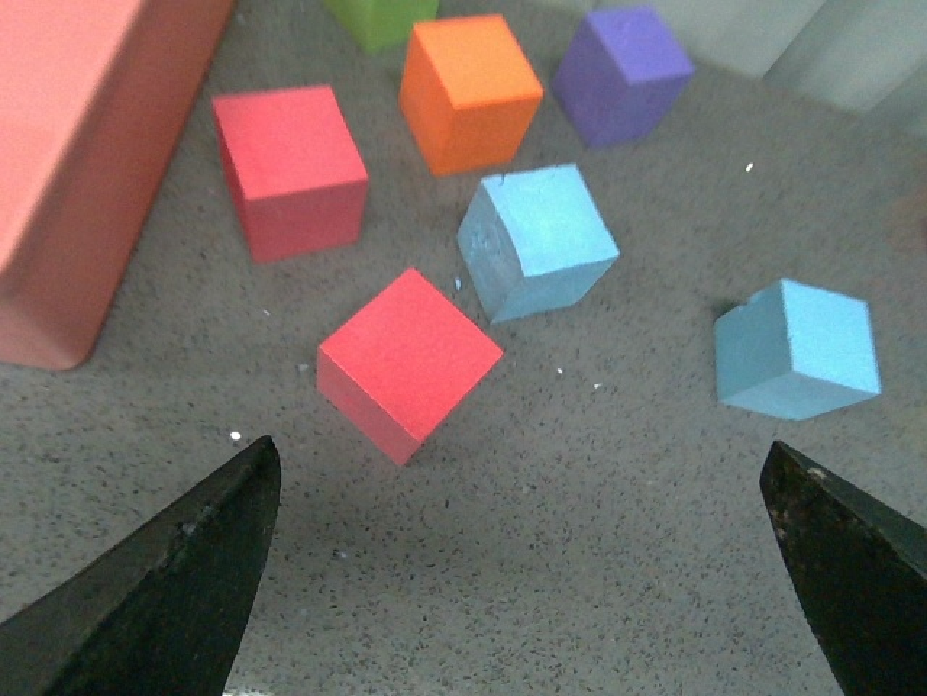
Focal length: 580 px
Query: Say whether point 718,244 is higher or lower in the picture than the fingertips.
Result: Higher.
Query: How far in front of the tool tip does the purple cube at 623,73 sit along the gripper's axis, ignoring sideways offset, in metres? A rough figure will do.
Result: Approx. 0.32 metres.
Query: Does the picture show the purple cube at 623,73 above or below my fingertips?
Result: Above.
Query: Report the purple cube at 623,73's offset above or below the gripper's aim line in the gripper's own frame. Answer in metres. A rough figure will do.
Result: Up 0.04 metres.
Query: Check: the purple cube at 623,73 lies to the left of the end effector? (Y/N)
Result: N.
